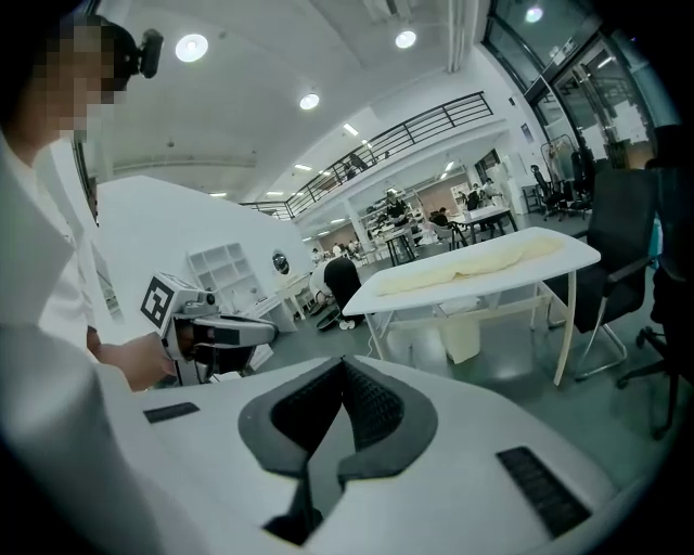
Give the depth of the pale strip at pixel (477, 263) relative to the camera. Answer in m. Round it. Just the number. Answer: 0.64
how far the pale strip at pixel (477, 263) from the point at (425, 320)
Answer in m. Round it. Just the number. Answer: 0.48
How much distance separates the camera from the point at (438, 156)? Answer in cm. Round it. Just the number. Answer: 392
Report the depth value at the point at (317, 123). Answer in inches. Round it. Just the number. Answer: 175
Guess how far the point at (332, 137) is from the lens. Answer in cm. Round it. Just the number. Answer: 589
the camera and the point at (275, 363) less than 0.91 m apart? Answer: no
